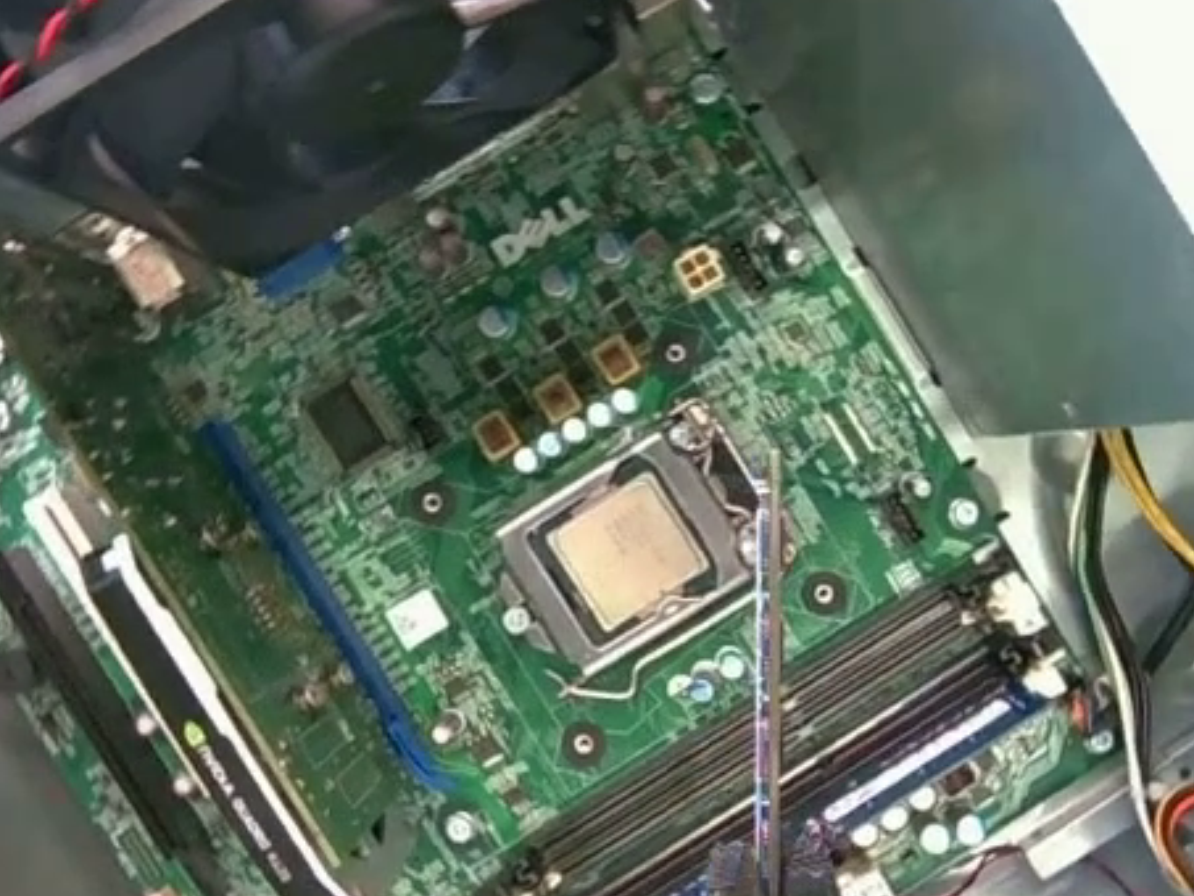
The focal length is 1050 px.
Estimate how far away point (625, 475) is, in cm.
27.2
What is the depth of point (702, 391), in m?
0.28
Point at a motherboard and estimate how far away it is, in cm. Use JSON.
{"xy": [349, 557], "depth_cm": 27.4}
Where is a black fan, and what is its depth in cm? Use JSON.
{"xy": [325, 51], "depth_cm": 16.1}
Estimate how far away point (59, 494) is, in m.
0.26
